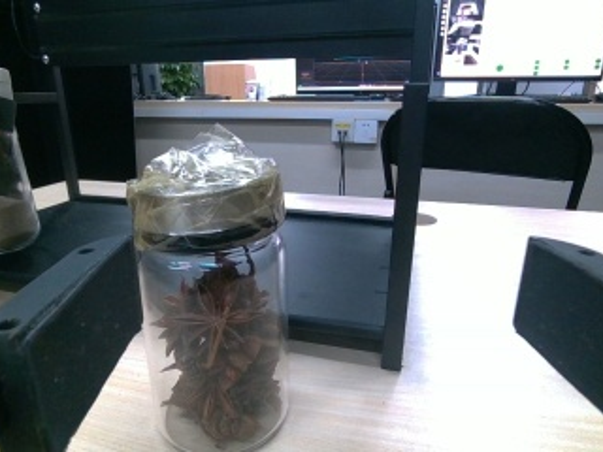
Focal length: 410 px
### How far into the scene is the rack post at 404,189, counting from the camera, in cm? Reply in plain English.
The depth of the rack post at 404,189 is 19.4 cm.

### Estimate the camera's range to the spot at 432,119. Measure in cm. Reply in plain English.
The z-distance from the camera to the spot at 432,119 is 103.9 cm.

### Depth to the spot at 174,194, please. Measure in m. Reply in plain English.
Measured from the camera, the spot at 174,194 is 0.140 m away.

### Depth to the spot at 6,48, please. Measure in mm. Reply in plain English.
From the lens, the spot at 6,48 is about 1562 mm away.

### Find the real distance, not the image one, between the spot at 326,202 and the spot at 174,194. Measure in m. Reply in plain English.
Measured in 3D, the distance from the spot at 326,202 to the spot at 174,194 is 0.467 m.

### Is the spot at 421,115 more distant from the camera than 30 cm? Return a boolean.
false

